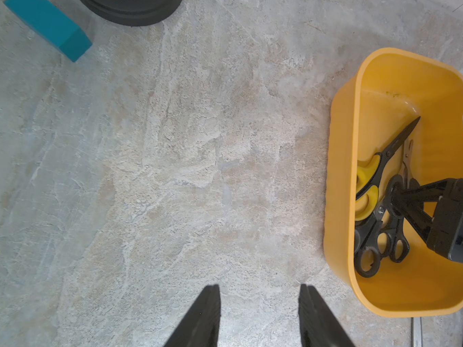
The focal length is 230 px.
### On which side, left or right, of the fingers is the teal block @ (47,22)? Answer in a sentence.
Relative to the gripper, the teal block @ (47,22) is on the left.

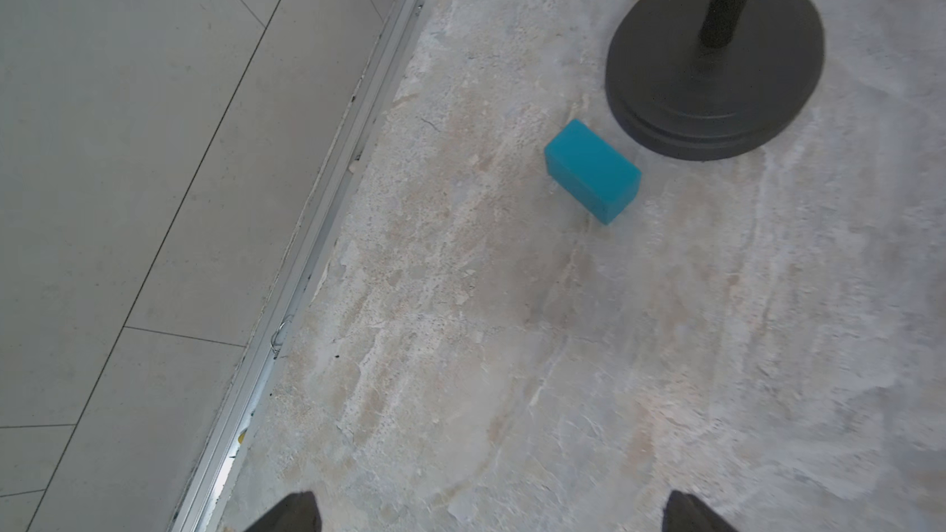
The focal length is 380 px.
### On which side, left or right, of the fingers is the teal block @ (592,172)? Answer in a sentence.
Relative to the gripper, the teal block @ (592,172) is on the right.

